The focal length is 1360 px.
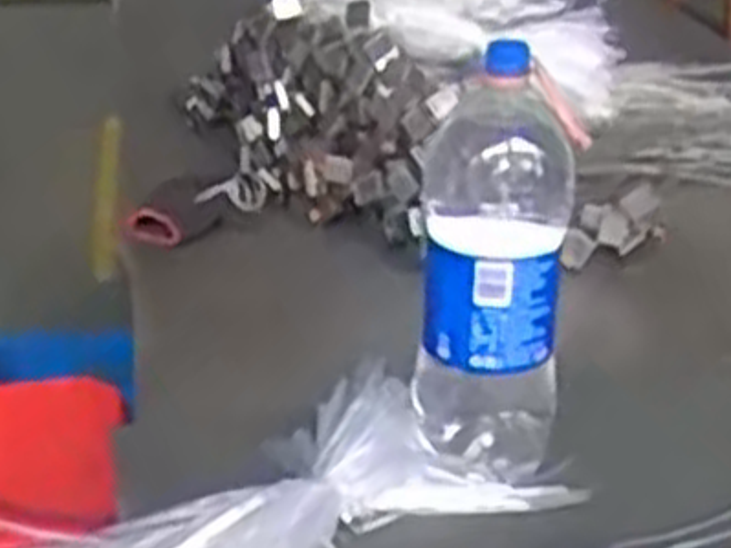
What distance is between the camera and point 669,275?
5.494 ft

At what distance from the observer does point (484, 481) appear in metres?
1.02

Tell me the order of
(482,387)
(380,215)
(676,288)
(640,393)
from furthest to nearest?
(676,288) > (380,215) > (640,393) > (482,387)

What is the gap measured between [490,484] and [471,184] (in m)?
0.23

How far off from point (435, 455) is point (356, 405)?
7.3 cm

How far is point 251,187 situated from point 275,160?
44mm

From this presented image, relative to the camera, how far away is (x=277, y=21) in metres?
1.69

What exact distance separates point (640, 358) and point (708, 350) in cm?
6.8

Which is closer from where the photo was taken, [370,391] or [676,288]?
[370,391]

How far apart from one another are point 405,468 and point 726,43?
5.828 ft

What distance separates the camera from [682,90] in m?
2.00

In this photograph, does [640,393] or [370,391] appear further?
[640,393]

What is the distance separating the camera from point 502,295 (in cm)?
94.7

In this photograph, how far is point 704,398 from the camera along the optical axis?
1.29 metres

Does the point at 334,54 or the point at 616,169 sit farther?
the point at 616,169

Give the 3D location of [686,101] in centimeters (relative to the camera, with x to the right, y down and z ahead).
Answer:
(47.6, -25.6, 201.8)

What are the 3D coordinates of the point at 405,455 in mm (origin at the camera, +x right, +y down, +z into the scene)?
(31, 138, 1031)

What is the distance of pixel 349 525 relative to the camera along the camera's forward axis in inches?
38.10

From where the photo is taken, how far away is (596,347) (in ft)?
4.62

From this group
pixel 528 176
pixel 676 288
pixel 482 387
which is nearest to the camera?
pixel 528 176

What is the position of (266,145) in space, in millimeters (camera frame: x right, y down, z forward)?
(-117, -152, 1614)

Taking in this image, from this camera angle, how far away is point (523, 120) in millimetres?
928

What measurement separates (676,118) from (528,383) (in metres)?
0.89
